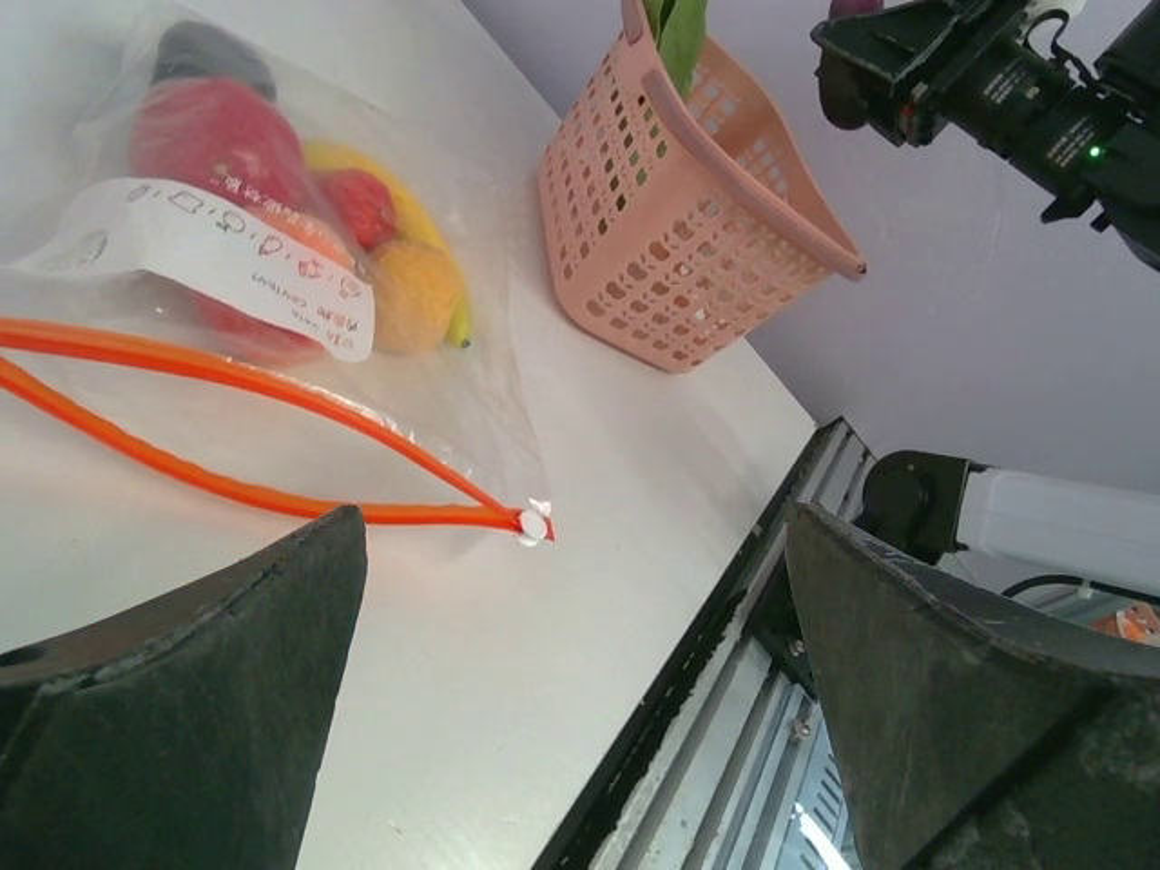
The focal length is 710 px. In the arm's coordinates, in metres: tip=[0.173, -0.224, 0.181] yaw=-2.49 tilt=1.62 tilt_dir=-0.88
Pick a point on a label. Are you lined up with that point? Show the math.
Label: at (174, 231)
Spot straight below the gripper: (274, 758)
Gap right in the image: about -0.108 m
Gap up in the image: about 0.142 m
Image right, in the arm's axes = (cos(yaw), sin(yaw)) = (cos(-2.49), sin(-2.49)) = (-0.795, -0.606)
Image up, in the arm's axes = (-sin(yaw), cos(yaw)) = (0.606, -0.795)
Move = gap right * image right + gap up * image up = -0.108 * (-0.795, -0.606) + 0.142 * (0.606, -0.795) = (0.172, -0.047) m
New position = tip + move = (0.173, -0.224) + (0.172, -0.047) = (0.345, -0.271) m
Length of the move = sqrt(0.172^2 + (-0.047)^2) = 0.178 m
Lined up (within 0.02 m)? 0.178 >= 0.02, so no
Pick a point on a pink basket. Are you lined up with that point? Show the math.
Pink basket: at (691, 225)
Spot straight below the gripper: (274, 758)
Gap right in the image: about 0.133 m
Gap up in the image: about 0.330 m
Image right, in the arm's axes = (cos(yaw), sin(yaw)) = (cos(-2.49), sin(-2.49)) = (-0.795, -0.606)
Image up, in the arm's axes = (-sin(yaw), cos(yaw)) = (0.606, -0.795)
Move = gap right * image right + gap up * image up = 0.133 * (-0.795, -0.606) + 0.330 * (0.606, -0.795) = (0.094, -0.343) m
New position = tip + move = (0.173, -0.224) + (0.094, -0.343) = (0.267, -0.567) m
Length of the move = sqrt(0.094^2 + (-0.343)^2) = 0.356 m
Lined up (within 0.02 m)? 0.356 >= 0.02, so no
